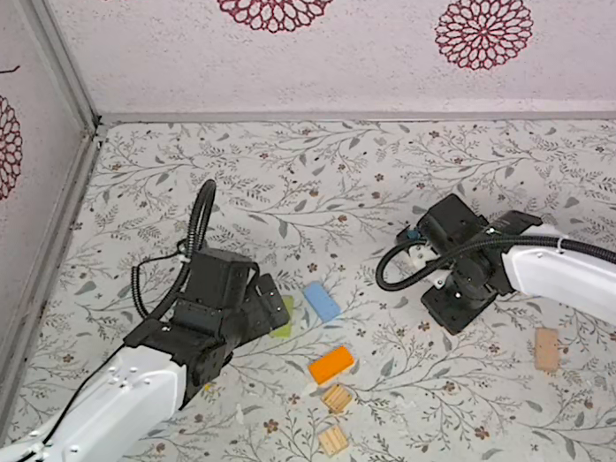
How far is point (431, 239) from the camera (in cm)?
78.8
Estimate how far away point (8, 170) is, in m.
1.021
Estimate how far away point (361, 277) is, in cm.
102.1
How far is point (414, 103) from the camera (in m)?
1.274
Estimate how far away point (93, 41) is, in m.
1.144
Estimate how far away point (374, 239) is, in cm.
106.8
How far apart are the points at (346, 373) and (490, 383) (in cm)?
20.3
